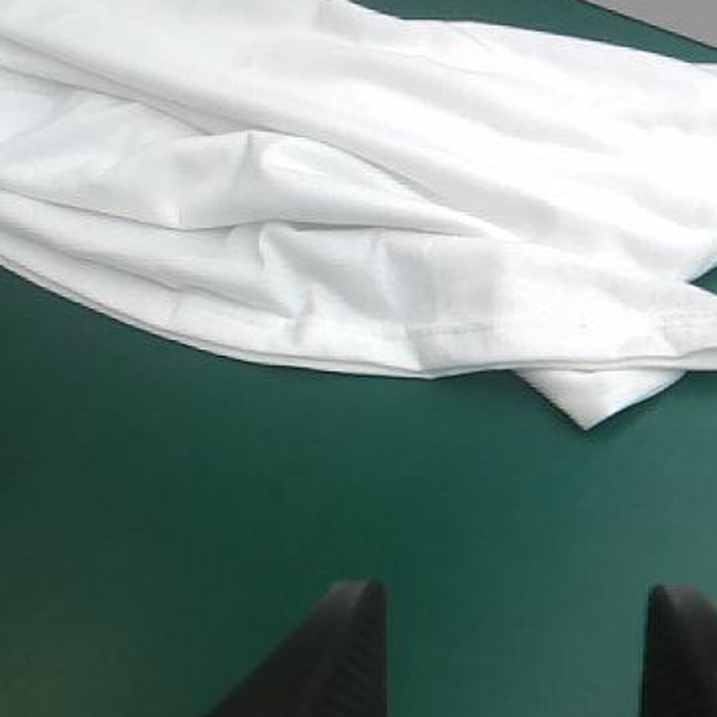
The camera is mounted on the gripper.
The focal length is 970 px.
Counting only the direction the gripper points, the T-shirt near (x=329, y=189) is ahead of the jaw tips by 12.4 inches.
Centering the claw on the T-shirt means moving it 3.0 inches left and 0.4 inches up.
